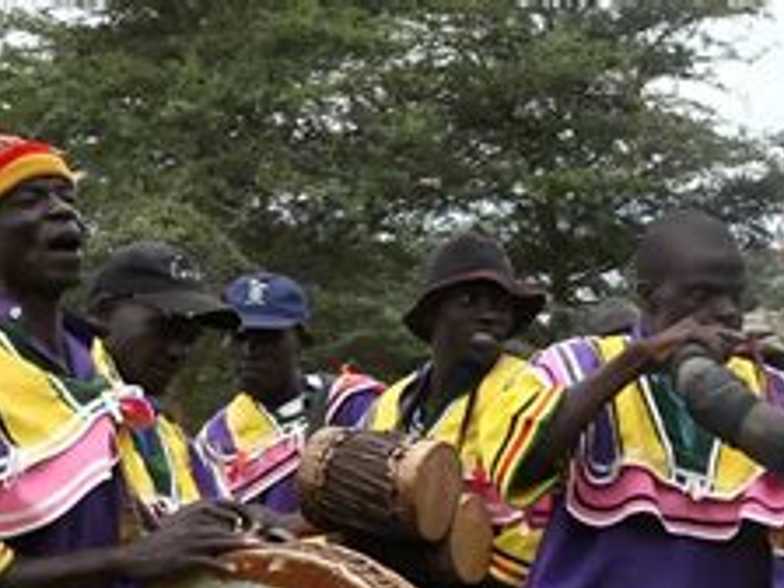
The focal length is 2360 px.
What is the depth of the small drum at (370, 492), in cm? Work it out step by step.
Edges: (297, 470), (462, 498)
Real size: about 39.4 cm
Apparent size = sqrt((462 - 297)^2 + (498 - 470)^2) = 167 px
Depth = focal length * real size / apparent size = 2360 * 39.4 / 167 = 556.8 cm
